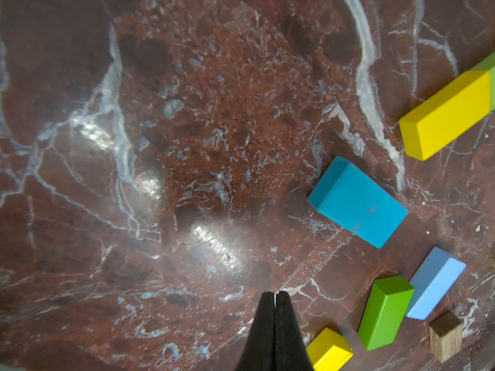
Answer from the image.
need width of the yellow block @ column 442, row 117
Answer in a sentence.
For the yellow block @ column 442, row 117, the width is 28 mm.
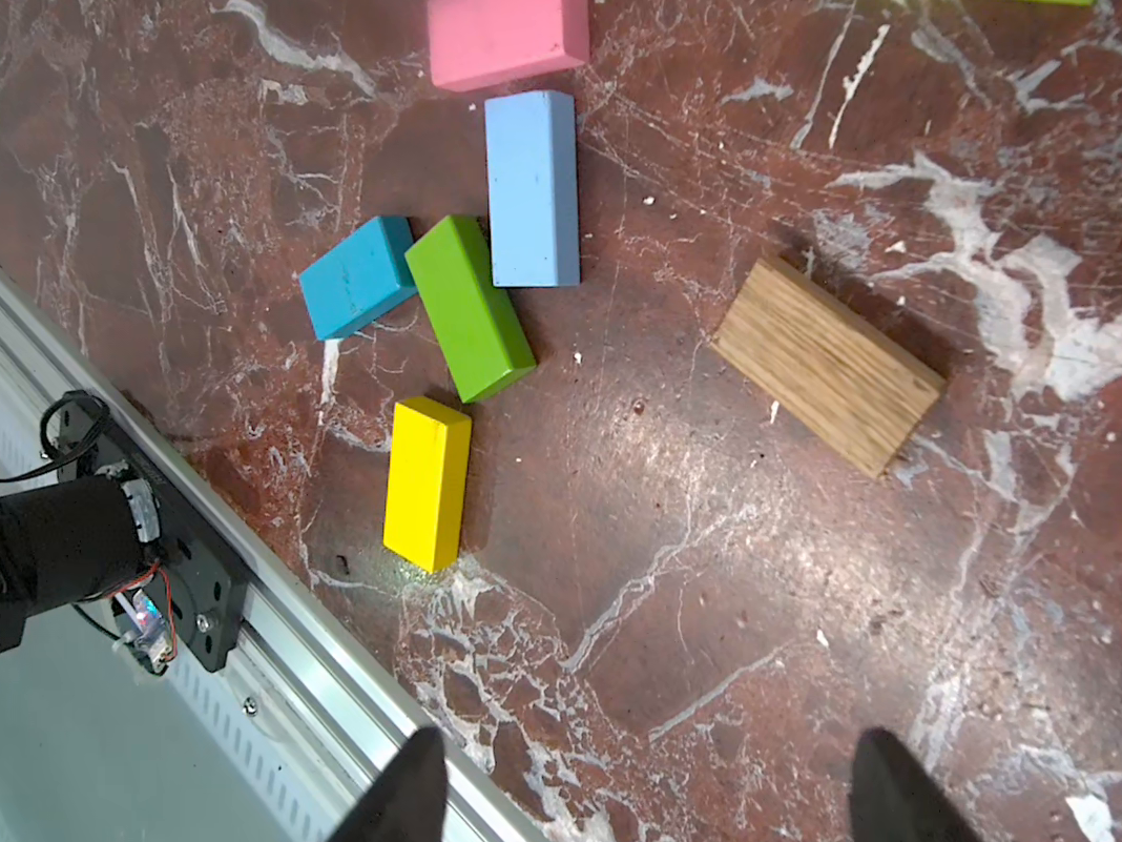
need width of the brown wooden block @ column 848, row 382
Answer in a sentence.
For the brown wooden block @ column 848, row 382, the width is 31 mm.
